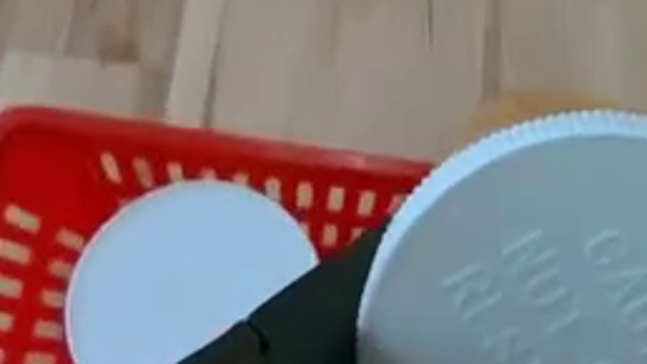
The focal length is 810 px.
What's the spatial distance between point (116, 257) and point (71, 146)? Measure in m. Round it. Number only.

0.03

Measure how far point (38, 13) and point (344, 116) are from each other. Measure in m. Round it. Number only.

0.09

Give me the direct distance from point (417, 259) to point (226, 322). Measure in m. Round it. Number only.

0.09

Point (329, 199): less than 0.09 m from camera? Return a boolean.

False

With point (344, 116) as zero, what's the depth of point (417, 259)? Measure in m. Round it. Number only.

-0.16

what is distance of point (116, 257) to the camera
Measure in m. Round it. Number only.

0.16

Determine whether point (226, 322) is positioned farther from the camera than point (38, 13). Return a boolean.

False

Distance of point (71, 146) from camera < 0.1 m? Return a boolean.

False

